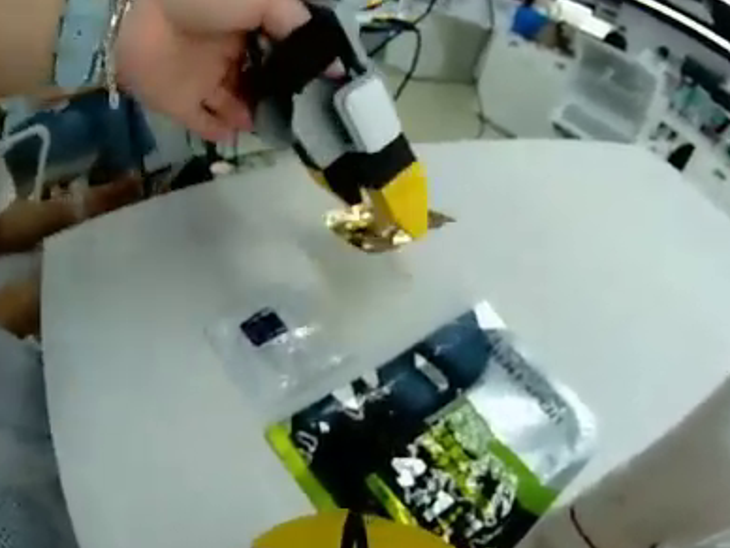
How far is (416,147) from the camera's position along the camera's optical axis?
42.9cm

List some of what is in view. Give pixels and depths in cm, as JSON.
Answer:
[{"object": "green-and-black pouch", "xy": [439, 435], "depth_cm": 18.2}]

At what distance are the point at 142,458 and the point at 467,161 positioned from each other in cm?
41.5

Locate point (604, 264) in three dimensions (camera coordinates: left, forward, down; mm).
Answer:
(-229, 334, -16)

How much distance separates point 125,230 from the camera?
10.46 inches

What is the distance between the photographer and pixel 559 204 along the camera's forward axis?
403mm

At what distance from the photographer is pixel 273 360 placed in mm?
205

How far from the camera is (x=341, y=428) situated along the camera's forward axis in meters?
0.18

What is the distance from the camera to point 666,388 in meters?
0.23

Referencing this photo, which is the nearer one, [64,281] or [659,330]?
[64,281]

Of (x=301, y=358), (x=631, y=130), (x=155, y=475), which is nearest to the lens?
(x=155, y=475)

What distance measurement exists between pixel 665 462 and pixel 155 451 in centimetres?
21.1

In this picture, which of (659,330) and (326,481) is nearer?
(326,481)

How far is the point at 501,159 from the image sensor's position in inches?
17.92

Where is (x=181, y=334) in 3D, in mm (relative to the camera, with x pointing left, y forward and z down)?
(104, 208, 32)

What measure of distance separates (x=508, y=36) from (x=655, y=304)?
255.8 cm

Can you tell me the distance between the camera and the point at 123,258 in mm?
244

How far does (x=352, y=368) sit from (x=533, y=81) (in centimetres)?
256.6
